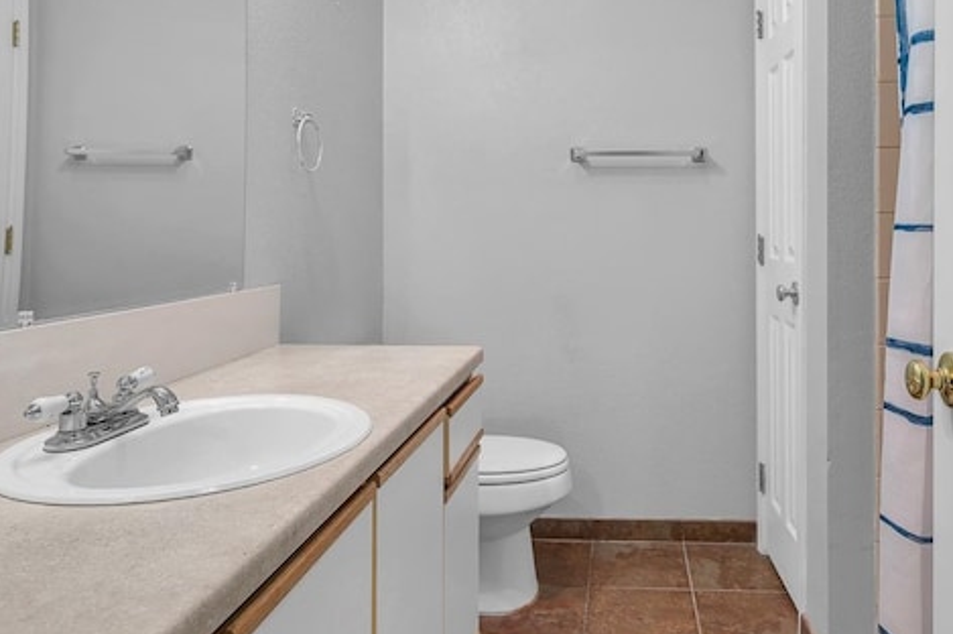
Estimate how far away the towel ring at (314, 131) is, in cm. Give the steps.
Endpoints: (305, 111), (311, 173)
Actual size ≈ 17.4 cm
Size in the image = √((311 − 305)² + (173 − 111)²) = 62 px
Focal length ≈ 710 px
Distance from the camera = focal length × actual size ÷ size in the image = 710 × 17.4 ÷ 62 = 199.3 cm
